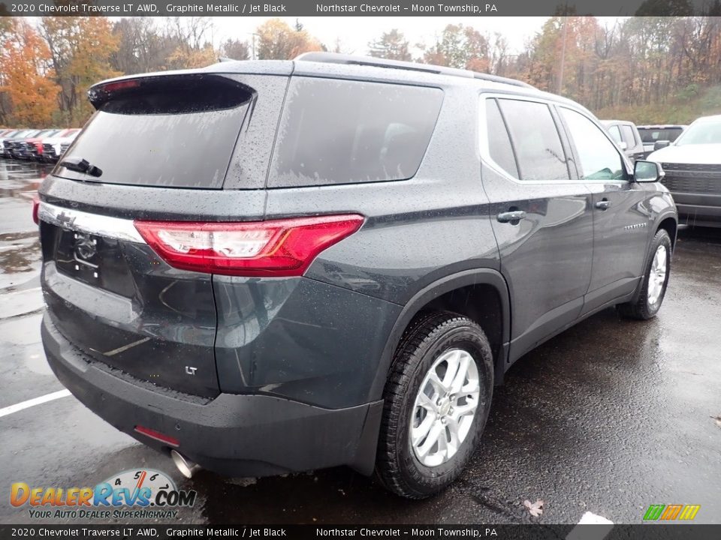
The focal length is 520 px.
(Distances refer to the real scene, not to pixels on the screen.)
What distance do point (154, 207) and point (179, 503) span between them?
1.41m

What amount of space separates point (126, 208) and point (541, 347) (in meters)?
3.36

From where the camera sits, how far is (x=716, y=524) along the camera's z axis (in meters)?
2.21

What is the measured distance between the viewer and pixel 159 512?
2309 millimetres

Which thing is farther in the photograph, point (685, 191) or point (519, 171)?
point (685, 191)

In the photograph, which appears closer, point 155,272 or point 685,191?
point 155,272

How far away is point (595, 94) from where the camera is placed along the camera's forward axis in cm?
3941

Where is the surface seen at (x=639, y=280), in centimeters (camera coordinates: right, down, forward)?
(230, 9, 426)

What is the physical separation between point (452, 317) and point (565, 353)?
6.80ft

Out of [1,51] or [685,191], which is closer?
[685,191]

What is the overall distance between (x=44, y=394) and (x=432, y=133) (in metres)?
2.92

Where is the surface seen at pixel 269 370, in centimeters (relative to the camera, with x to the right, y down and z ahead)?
(-31, 34, 173)

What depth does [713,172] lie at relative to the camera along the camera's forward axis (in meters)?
7.64

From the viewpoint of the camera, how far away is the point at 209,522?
7.36 feet

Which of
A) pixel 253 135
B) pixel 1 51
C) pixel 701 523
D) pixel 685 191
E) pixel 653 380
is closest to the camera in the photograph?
pixel 253 135

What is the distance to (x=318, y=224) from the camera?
70.2 inches

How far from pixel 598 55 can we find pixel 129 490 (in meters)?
44.8

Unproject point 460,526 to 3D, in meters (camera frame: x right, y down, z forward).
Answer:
(0.43, 1.11, 2.22)

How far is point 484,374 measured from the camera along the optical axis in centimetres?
257

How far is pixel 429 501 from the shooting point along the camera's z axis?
2.38m

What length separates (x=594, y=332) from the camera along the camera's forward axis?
4449mm

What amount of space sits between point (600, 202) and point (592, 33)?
4278 cm

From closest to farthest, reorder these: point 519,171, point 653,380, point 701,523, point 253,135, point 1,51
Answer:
point 253,135
point 701,523
point 519,171
point 653,380
point 1,51
